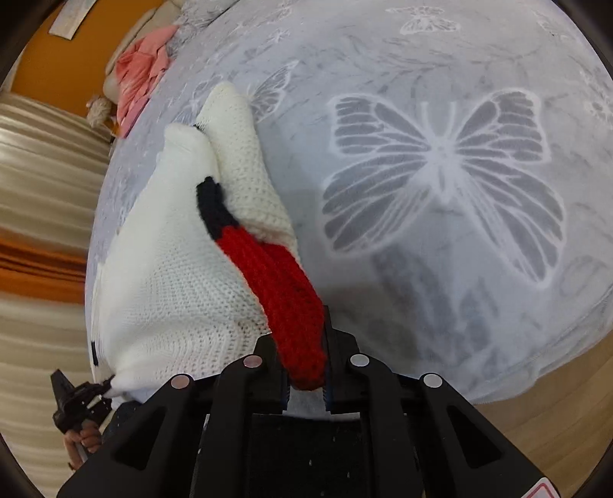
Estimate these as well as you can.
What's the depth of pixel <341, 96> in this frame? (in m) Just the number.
0.136
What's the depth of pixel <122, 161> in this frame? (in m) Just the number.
0.594
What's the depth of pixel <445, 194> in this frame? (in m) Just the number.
0.093
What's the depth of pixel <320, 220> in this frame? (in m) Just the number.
0.126
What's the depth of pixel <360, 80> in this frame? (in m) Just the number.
0.130
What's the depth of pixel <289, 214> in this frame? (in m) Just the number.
0.138
